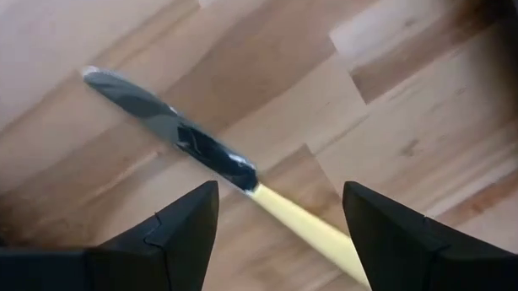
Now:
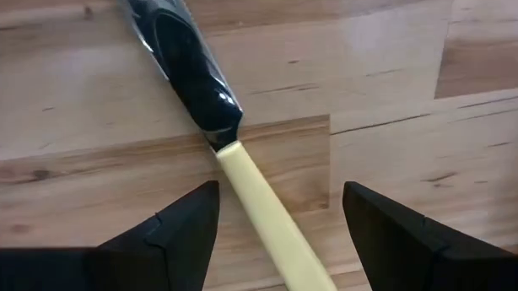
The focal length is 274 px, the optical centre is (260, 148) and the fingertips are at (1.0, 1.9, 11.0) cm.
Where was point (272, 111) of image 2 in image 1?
[272, 157]
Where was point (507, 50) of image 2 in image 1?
[391, 57]
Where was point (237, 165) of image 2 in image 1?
[268, 200]
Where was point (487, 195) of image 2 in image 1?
[453, 145]
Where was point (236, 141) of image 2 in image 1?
[258, 184]
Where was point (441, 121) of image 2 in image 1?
[383, 113]
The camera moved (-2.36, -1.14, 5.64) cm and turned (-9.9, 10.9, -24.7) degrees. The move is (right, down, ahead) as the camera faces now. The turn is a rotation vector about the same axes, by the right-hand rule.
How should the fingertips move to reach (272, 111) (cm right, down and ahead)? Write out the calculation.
Match in image 1: (272, 157)
Lens distortion: small
Corrected for the turn = (272, 157) rotated by (9.9, -10.9, 24.7) degrees = (226, 104)
Shift in x = 226 - 272 = -46 px
Pixels from centre = 226 - 260 = -34 px
Depth = (focal length * move right - pixels from centre * move ahead) / shift = (274 * (-2.36) - (-34) * 5.64) / (-46) = (-646.64 - (-191.76)) / (-46) = -454.88 / (-46) = 9.9 cm
Right of the camera = (x - centre x) * depth / focal length = (272 - 260) * 9.9 / 274 = 0.4 cm
Down from the camera = (y - centre y) * depth / focal length = (111 - 148) * 9.9 / 274 = -1.3 cm
From the fingertips = (right, down, depth) - fingertips = (0.4, -1.3, 9.9) - (1.0, 1.9, 11.0) = (-0.6, -3.2, -1.1) cm
Between the fingers? no
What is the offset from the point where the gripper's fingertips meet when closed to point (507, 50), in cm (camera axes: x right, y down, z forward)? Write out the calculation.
Match in image 1: (391, 57)
Lens distortion: small
Corrected for the turn = (391, 57) rotated by (9.9, -10.9, 24.7) degrees = (372, 65)
Shift in x = 372 - 507 = -135 px
Pixels from centre = 372 - 260 = 112 px
Depth = (focal length * move right - pixels from centre * move ahead) / shift = (274 * (-2.36) - 112 * 5.64) / (-135) = (-646.64 - 631.68) / (-135) = -1278.32 / (-135) = 9.5 cm
Right of the camera ~ 8.7 cm
Down from the camera ~ -3.4 cm
From the fingertips = (right, down, depth) - fingertips = (8.7, -3.4, 9.5) - (1.0, 1.9, 11.0) = (7.7, -5.3, -1.5) cm
Between the fingers? no
